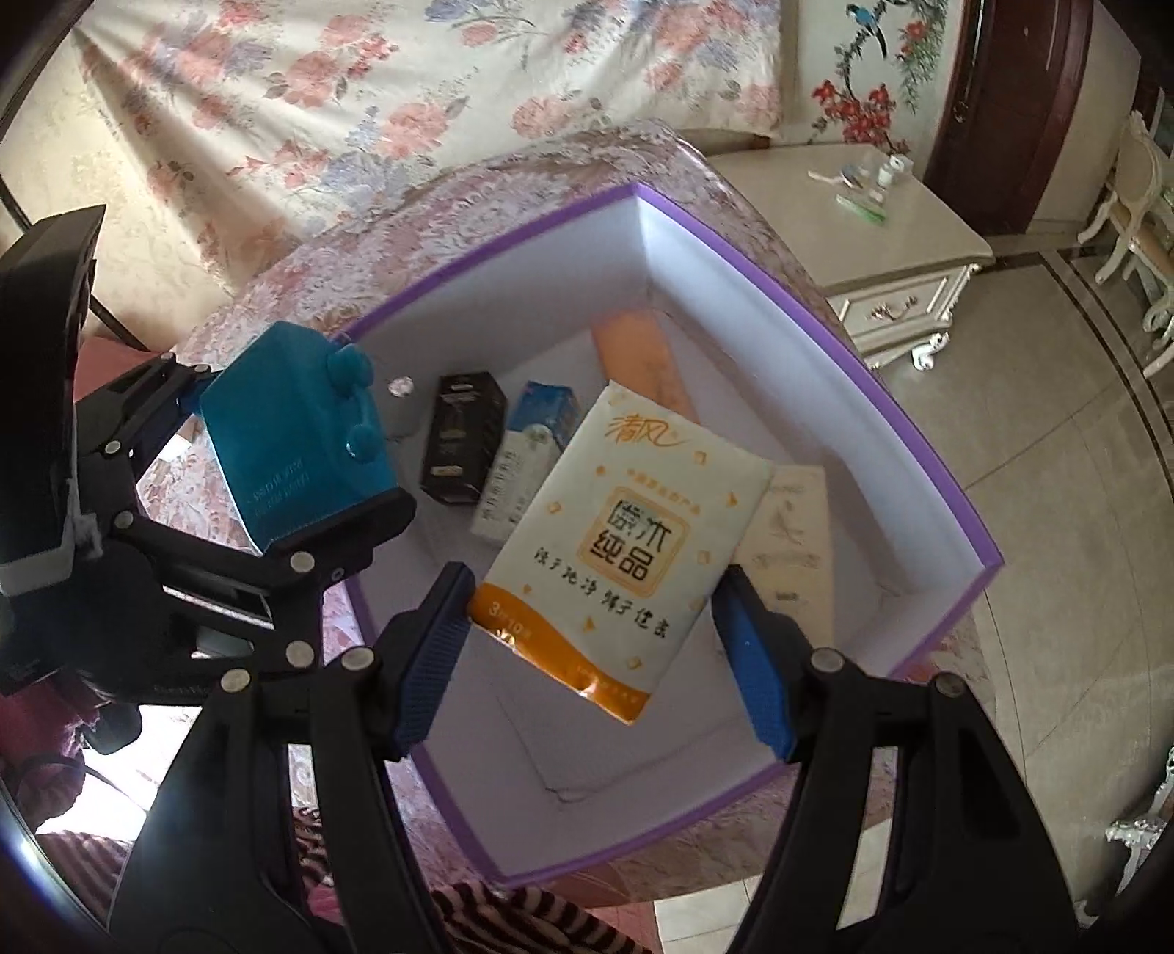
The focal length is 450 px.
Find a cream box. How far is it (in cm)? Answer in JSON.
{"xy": [793, 558], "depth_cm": 19.8}
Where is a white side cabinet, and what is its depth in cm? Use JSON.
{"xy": [903, 250], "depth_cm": 62.4}
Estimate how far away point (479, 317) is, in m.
0.278
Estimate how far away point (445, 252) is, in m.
0.426
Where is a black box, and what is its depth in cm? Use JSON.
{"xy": [463, 448], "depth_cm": 26.8}
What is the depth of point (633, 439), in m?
0.110
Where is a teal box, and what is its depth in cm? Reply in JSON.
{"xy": [294, 426], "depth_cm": 11.8}
